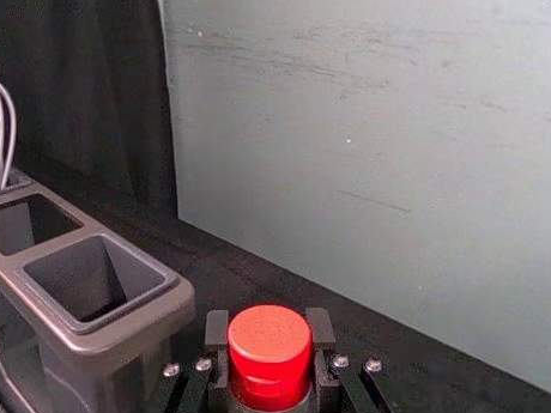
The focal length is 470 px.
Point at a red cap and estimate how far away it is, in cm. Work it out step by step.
Position in the image: (271, 342)
Opposite edges: (270, 304), (270, 411)
Apparent span = 411 − 304 = 107 px
Real span ≈ 2.8 cm
Depth = focal length × real span / apparent span = 470 × 2.8 / 107 = 12.3 cm
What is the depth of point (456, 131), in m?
0.626
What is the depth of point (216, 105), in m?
0.905
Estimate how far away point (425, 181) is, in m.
0.676
